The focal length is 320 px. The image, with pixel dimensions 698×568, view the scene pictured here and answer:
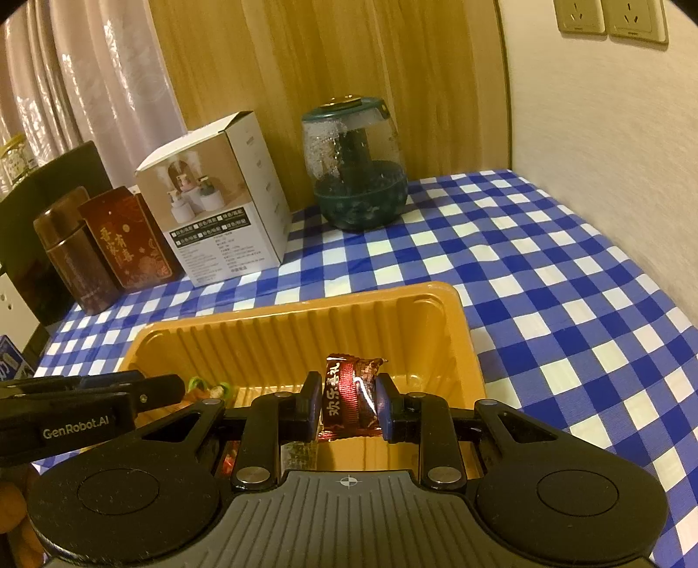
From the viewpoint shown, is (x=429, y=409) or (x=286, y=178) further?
(x=286, y=178)

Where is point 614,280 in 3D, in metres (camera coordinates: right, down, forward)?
(0.279, -0.022, 0.257)

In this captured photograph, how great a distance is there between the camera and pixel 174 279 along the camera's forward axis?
0.439 metres

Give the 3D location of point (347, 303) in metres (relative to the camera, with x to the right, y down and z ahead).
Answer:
(-0.001, 0.001, 0.223)

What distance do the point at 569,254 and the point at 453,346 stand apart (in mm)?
240

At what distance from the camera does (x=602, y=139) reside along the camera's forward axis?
262 mm

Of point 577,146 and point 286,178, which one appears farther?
point 286,178

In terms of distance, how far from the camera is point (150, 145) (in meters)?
1.081

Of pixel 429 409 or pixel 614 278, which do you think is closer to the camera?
pixel 429 409

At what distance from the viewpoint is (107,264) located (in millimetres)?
414

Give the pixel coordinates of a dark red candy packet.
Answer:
[349,398]

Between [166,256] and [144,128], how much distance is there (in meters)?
1.068

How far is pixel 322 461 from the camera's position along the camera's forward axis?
0.672 ft

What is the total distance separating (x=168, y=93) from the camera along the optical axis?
38.60 inches

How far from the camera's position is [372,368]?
142 millimetres

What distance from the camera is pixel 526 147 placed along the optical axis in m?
0.434

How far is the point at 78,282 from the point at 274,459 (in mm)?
530

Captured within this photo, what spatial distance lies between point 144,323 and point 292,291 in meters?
0.219
